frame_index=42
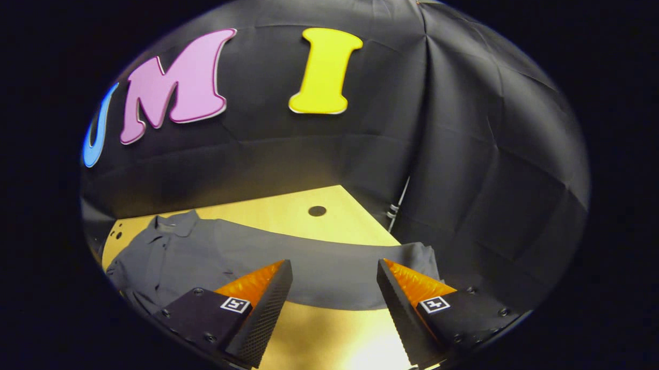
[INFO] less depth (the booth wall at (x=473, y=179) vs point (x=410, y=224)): booth wall at (x=473, y=179)
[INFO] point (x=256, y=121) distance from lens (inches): 15
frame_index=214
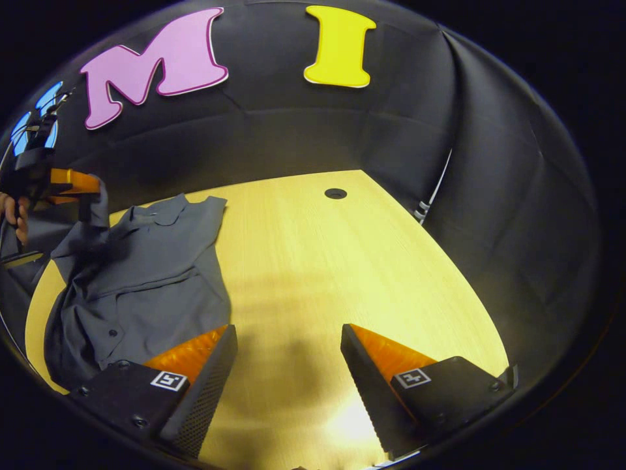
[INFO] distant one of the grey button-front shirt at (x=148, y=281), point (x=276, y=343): grey button-front shirt at (x=148, y=281)
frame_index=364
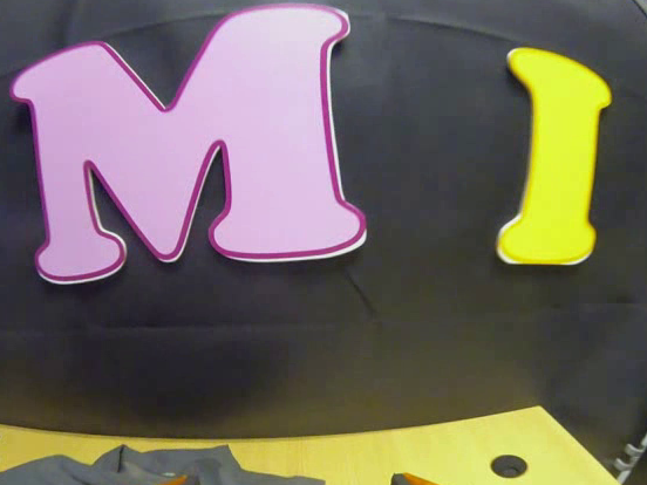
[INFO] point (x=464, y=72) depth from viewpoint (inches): 14
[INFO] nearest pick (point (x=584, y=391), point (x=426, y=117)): point (x=426, y=117)
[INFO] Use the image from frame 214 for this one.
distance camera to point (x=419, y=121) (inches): 19
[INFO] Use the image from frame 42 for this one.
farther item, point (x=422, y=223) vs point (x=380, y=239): point (x=422, y=223)
